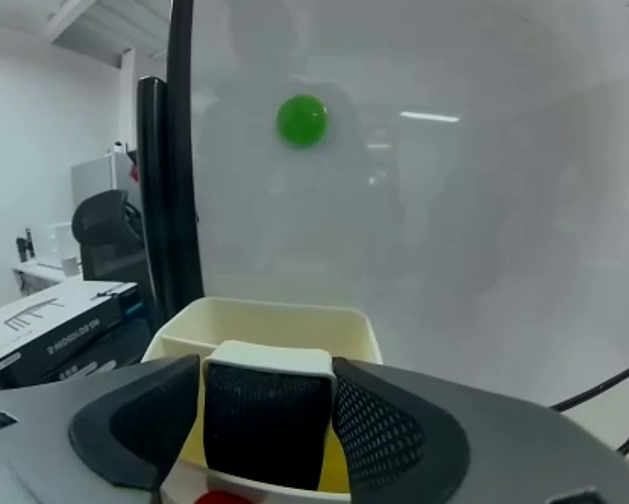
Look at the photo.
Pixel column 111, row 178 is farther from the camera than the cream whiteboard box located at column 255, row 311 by 112.3 cm.
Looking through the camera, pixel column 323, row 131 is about 12.7 cm away.
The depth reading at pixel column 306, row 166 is 13.5 cm.
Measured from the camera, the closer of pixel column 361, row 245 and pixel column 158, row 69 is pixel column 361, row 245.
